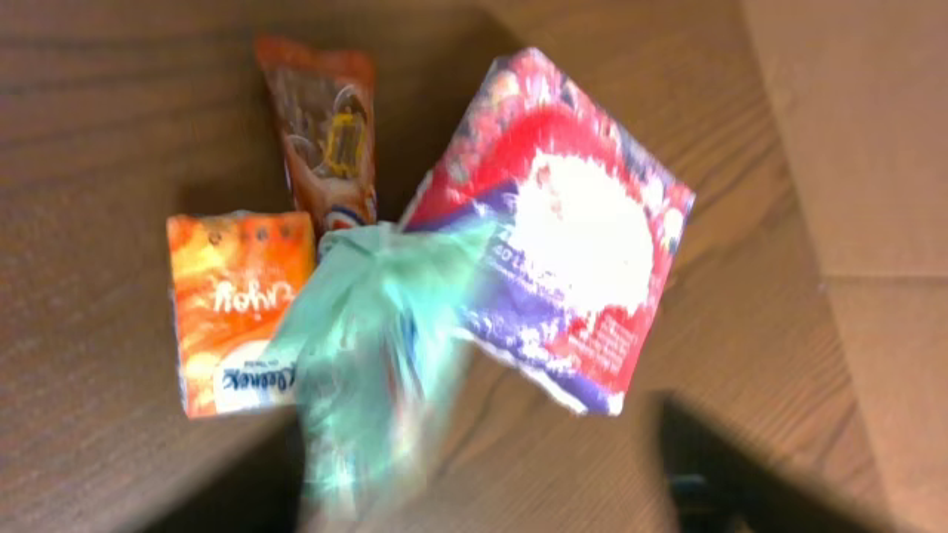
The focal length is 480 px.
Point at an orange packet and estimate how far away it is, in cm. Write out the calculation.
Position in the image: (242, 252)
Edges: (238, 213), (254, 408)
Size in pixels = √((254 − 238)² + (408 − 213)²) = 196 px
Physical size ≈ 7.4 cm
Depth = focal length × physical size / size in pixels = 480 × 7.4 / 196 = 18.1 cm
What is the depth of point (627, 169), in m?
0.22
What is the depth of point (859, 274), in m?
0.38
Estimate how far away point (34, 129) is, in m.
0.18
